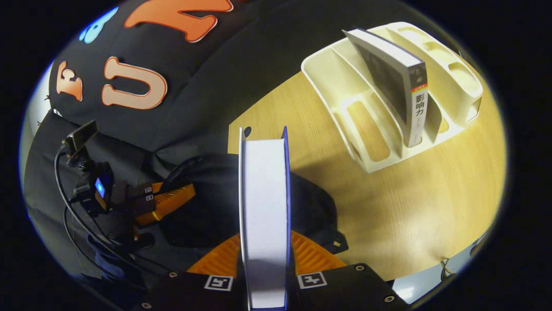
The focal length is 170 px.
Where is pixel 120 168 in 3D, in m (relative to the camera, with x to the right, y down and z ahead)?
(-0.841, 0.061, 0.598)

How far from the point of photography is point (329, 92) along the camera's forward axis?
1.175ft

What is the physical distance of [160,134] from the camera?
705 mm

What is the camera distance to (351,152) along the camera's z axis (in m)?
0.234

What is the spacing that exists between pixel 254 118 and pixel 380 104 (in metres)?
0.498

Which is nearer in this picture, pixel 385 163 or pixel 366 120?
pixel 385 163

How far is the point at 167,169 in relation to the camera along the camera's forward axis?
2.795ft

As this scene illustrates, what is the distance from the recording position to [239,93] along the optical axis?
2.020 ft

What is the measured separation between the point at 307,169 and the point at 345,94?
0.247 m

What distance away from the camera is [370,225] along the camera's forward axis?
0.900 ft

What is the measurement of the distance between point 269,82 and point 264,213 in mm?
607

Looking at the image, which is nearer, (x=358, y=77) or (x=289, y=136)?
(x=358, y=77)

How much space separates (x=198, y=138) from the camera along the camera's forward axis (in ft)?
2.804

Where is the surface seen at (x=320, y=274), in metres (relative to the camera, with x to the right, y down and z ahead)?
(0.026, 0.071, 0.064)

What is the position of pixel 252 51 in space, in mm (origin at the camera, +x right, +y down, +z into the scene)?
(-63, -378, 425)

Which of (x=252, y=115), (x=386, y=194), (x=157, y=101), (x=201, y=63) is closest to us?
(x=386, y=194)

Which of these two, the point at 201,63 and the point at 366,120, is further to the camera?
the point at 201,63

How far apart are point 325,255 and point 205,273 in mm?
79

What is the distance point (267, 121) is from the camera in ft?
2.028

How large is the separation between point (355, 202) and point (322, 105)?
1.040ft

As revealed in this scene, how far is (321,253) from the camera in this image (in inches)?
3.67

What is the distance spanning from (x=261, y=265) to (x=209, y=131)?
83.1 cm

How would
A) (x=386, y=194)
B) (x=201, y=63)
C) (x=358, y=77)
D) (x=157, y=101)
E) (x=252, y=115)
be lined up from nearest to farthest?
(x=386, y=194), (x=358, y=77), (x=201, y=63), (x=157, y=101), (x=252, y=115)
